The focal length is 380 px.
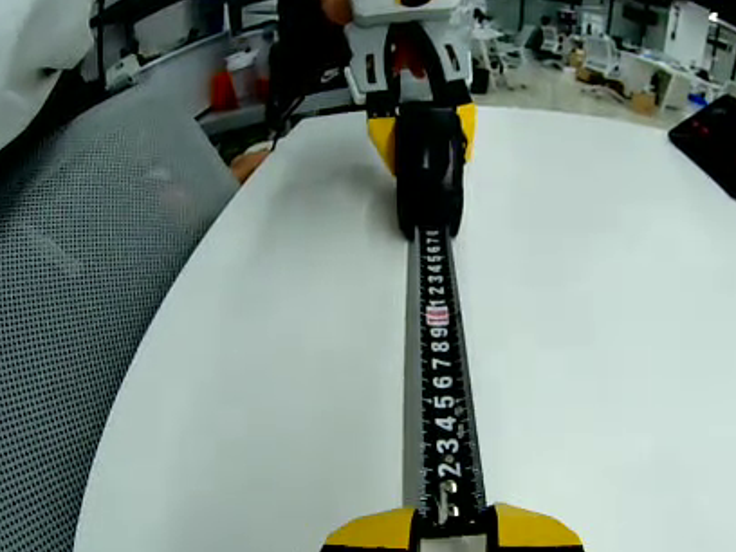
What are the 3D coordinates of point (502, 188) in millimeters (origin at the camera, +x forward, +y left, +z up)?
(309, -112, 78)

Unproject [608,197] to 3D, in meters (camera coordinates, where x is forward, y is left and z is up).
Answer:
(0.286, -0.208, 0.076)

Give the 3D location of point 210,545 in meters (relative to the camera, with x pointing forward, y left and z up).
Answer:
(0.122, 0.074, -0.107)

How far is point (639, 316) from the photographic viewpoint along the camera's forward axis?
0.588 feet

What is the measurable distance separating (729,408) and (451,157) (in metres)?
0.228

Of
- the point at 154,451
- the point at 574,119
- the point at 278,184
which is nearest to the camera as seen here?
the point at 154,451

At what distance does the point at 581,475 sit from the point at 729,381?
113 millimetres

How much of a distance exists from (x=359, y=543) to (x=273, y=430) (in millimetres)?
97

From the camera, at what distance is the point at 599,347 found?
16.9 cm

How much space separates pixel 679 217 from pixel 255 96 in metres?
1.215

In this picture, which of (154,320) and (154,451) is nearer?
(154,451)

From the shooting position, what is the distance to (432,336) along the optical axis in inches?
6.96

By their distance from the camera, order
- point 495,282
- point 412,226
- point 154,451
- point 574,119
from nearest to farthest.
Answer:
point 154,451, point 495,282, point 412,226, point 574,119

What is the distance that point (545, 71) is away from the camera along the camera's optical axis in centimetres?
397.5

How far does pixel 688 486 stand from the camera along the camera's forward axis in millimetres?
101

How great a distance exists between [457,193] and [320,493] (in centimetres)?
19.9

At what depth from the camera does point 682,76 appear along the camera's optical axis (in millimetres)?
2612

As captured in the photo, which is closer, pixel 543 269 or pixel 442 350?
pixel 442 350

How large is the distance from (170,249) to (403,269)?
0.711ft

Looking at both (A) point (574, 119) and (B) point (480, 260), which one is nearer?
(B) point (480, 260)

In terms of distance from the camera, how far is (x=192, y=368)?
198 millimetres

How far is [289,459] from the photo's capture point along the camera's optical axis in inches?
5.91

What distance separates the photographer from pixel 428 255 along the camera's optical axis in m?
0.228
